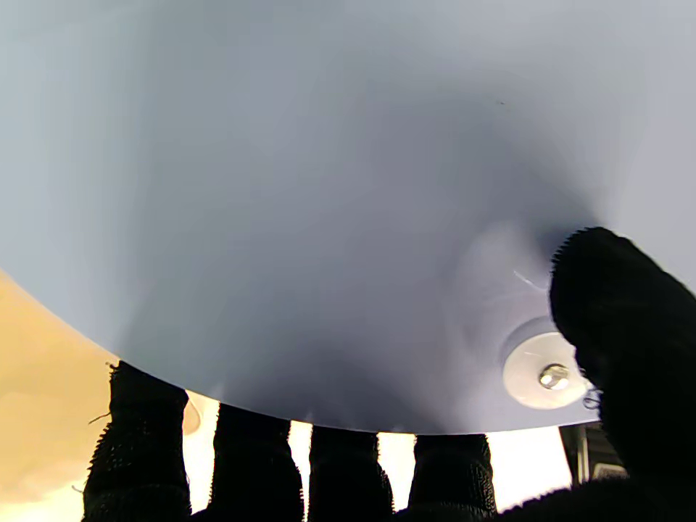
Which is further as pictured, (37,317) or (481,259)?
(37,317)

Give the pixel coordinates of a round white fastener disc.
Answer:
(542,374)

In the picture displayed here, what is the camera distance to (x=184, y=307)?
0.097 meters

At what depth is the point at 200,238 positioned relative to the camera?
0.092m

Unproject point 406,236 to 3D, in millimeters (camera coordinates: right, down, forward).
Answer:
(14, -6, 96)

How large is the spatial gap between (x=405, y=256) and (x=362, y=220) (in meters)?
0.014

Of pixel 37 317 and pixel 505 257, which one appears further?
pixel 37 317

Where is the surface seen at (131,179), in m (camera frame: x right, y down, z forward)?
(-0.047, -0.018, 0.085)

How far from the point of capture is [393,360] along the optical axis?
0.346 ft

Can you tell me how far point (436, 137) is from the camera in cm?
8.9

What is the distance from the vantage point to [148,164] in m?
0.084

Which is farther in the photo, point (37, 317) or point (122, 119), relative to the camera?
point (37, 317)

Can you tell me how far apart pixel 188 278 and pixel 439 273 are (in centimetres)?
6.1

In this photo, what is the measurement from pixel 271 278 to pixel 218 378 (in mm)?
29

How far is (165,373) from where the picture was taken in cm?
9.9

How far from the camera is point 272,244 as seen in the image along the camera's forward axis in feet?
0.310

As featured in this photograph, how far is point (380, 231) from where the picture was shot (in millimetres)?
95

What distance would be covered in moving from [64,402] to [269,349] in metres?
0.320
